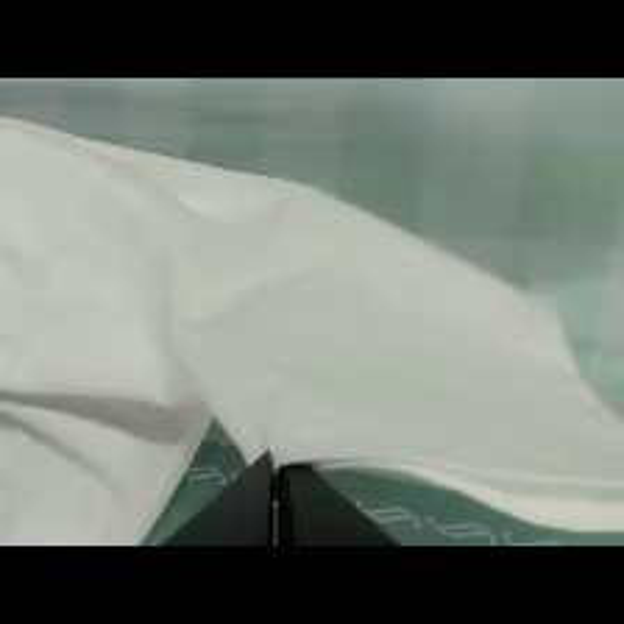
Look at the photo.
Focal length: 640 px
farther target (point [533, 327], point [146, 137]) = point [146, 137]
point [433, 511] depth (from camera) (mm) = 311
nearer the camera, point [391, 132] or point [335, 527] = point [335, 527]
range to point [168, 146] (mm) = 330
point [544, 441] distance from viewpoint (mm) = 284
